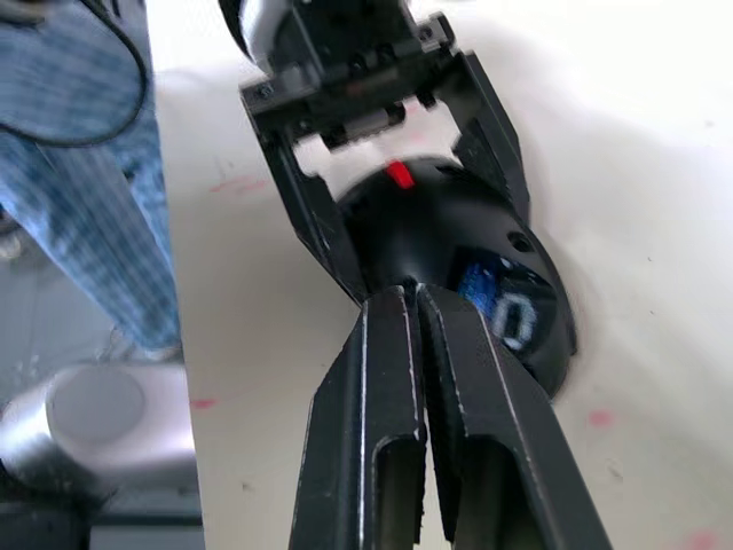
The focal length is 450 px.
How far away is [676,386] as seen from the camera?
0.136 meters

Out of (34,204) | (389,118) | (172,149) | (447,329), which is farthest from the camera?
(34,204)

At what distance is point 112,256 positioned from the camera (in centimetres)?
80.3

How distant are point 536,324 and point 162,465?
0.972 ft

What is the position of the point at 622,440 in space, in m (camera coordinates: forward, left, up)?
(0.130, -0.075, -0.052)

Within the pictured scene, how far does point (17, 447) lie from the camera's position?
269 millimetres

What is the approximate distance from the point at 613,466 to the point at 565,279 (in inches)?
2.54

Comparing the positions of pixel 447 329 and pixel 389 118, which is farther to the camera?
pixel 389 118

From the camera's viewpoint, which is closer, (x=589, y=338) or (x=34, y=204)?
(x=589, y=338)

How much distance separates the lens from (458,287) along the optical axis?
145 millimetres

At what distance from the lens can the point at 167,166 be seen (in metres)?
0.252

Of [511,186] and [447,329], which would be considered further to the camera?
[511,186]

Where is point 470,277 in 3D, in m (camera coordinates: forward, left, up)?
(0.145, -0.033, -0.004)

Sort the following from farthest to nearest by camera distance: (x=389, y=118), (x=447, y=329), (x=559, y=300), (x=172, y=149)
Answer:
(x=172, y=149)
(x=389, y=118)
(x=559, y=300)
(x=447, y=329)

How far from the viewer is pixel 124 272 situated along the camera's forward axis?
82.8cm

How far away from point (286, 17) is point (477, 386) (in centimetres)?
14.0

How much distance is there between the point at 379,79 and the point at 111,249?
79.2cm

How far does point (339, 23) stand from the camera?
0.146 m

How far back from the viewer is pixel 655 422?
13.1 cm

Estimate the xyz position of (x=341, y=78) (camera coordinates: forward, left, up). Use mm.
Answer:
(147, 9, 61)

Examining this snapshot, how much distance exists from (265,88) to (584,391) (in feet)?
0.467

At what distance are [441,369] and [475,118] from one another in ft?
0.409

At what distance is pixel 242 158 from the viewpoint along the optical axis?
243 millimetres
